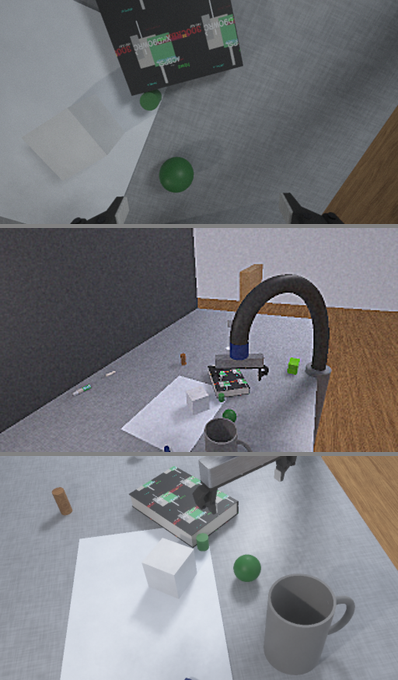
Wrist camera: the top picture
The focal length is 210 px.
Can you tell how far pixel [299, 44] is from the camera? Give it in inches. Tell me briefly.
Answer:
Roughly 9.3 inches from the viewpoint.
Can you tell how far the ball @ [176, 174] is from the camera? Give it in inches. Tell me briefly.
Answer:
Roughly 9.4 inches from the viewpoint.
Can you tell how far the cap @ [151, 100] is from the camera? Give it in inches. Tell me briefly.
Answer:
Roughly 8.8 inches from the viewpoint.
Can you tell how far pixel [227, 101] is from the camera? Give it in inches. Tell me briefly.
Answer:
Roughly 10.0 inches from the viewpoint.
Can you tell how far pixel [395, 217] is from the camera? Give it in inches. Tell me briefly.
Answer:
Roughly 58.9 inches from the viewpoint.
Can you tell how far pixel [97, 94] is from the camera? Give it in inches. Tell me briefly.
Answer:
Roughly 9.6 inches from the viewpoint.
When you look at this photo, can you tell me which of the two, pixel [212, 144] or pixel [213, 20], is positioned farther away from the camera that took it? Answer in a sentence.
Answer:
Pixel [212, 144] is further away.
